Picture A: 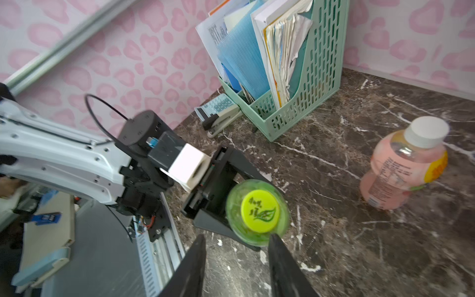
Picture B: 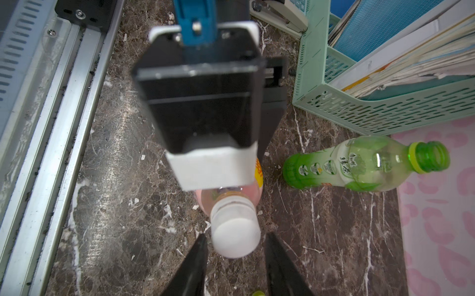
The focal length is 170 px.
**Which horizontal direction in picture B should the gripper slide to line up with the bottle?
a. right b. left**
a

